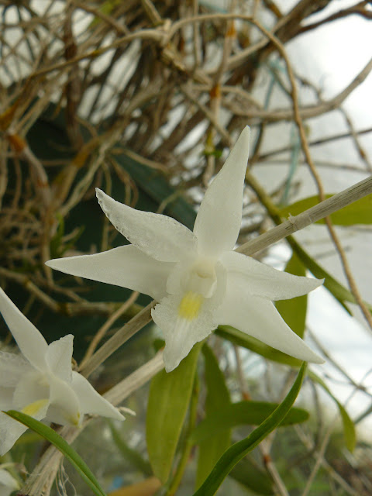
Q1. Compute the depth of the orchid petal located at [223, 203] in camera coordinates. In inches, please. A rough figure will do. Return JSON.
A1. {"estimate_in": 4}

